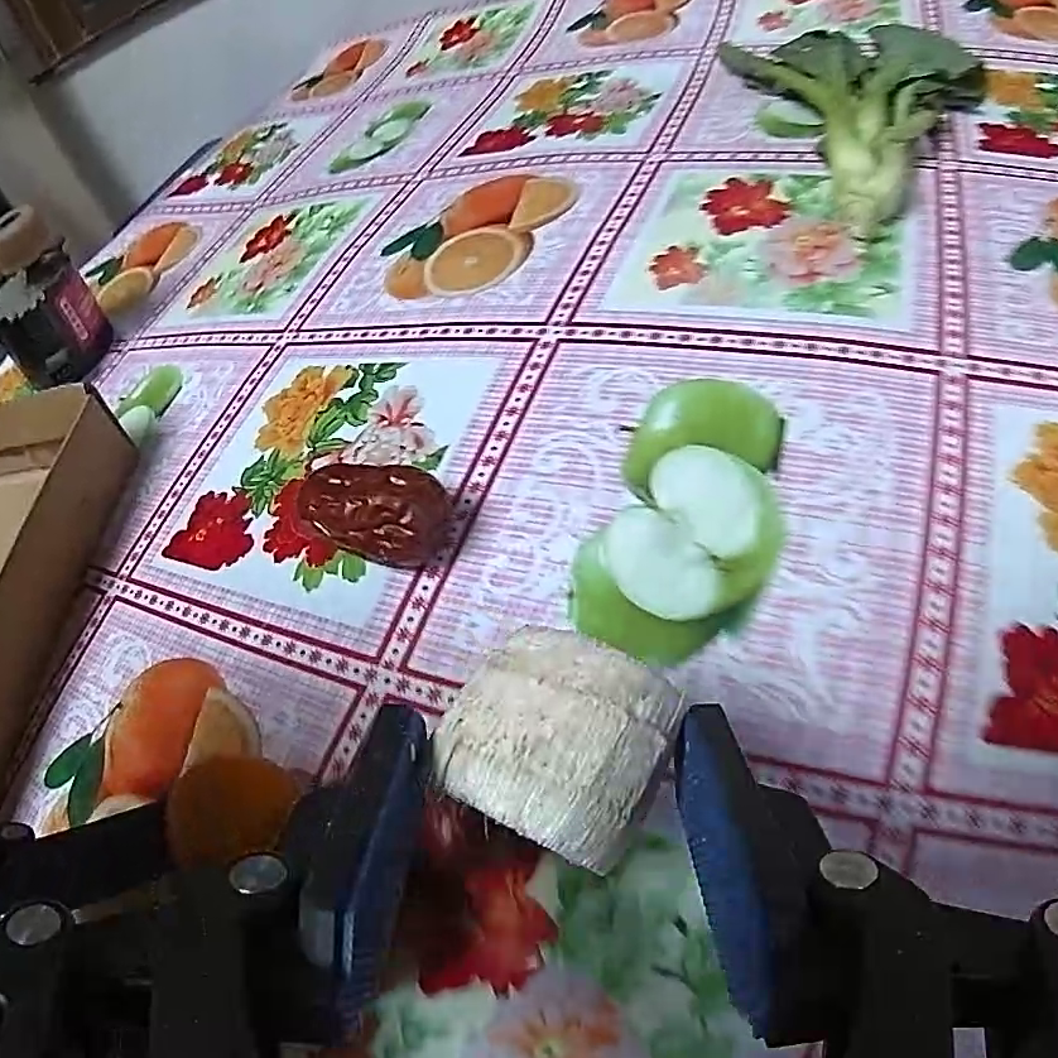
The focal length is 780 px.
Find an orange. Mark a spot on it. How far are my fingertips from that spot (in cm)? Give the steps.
Where the fingertips would meet: pixel (552, 739), depth ≈ 12.9 cm
Orange: pixel (479, 258), depth ≈ 29.0 cm
Forward = object depth - fingertip depth = 29.0 - 12.9 = 16.1 cm
Right of the fingertips ≈ -2.7 cm
Down from the fingertips ≈ -14.1 cm
Total distance = √(forward² + right² + down²) = √(16.1² + (-2.7)² + (-14.1)²) = 21.6 cm
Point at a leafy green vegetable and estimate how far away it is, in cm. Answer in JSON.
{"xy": [879, 97], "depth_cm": 24.9}
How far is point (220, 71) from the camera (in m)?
1.416
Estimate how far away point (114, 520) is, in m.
0.266
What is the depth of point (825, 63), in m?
0.275
